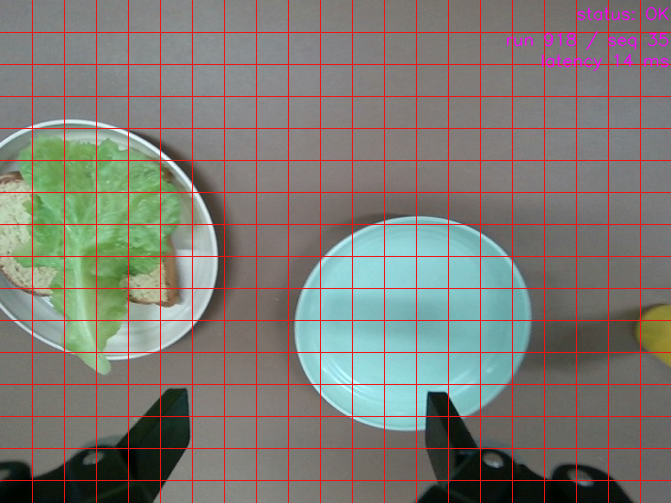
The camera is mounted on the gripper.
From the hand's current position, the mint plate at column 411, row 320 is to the right.
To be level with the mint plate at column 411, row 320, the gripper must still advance 8 in.
